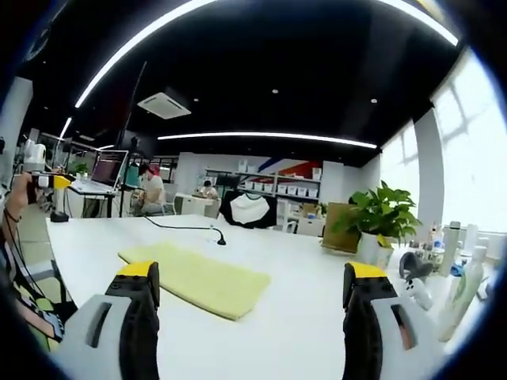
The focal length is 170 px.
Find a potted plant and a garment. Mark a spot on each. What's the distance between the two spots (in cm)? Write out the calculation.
Potted plant: at (383, 217), depth: about 51.4 cm
Garment: at (245, 210), depth: about 133.1 cm
Gap in the image plane: about 57.7 cm
Depth gap = 133.1 - 51.4 = 81.7 cm
Straight-line distance = sqrt(gap in the image plane^2 + depth gap^2) = sqrt(57.7^2 + 81.7^2) = 100.0 cm
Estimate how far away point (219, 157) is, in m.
5.90
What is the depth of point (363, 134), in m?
3.04
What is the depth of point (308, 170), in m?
5.14
